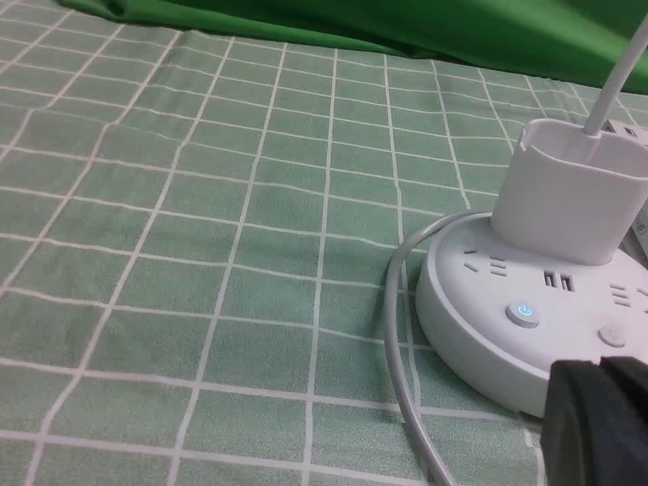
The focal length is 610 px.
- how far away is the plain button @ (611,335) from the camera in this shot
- About 11.0 in.
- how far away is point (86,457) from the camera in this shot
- About 9.6 in.
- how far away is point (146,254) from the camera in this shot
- About 13.4 in.
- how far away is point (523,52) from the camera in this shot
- About 24.7 in.
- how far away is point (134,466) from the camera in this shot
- About 9.5 in.
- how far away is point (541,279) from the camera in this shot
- About 12.2 in.
